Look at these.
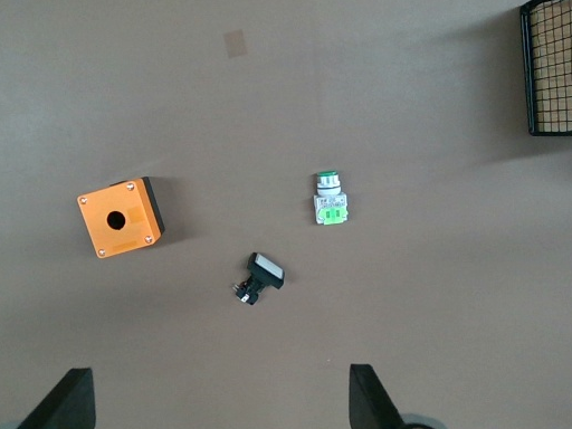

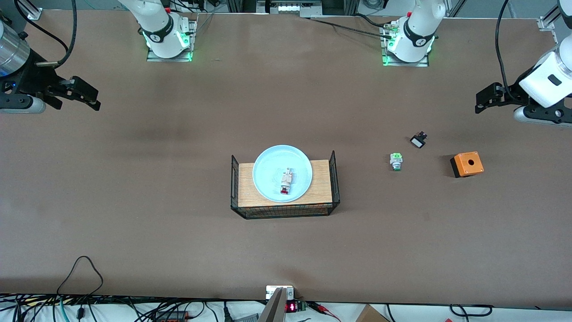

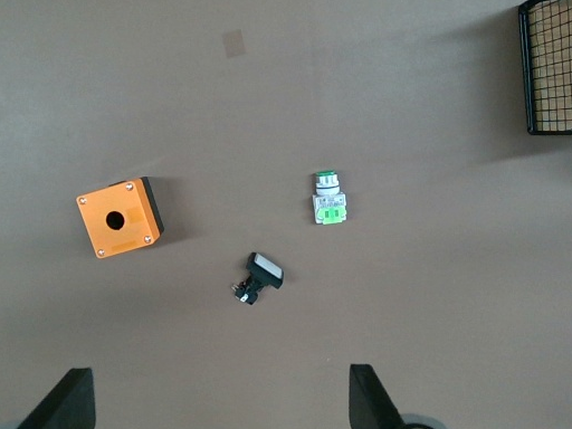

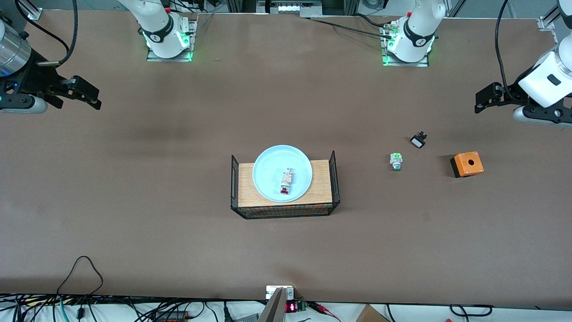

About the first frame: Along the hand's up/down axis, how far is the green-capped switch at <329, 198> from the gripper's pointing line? 4.8 cm up
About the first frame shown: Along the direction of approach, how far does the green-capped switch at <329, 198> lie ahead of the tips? 36.9 cm
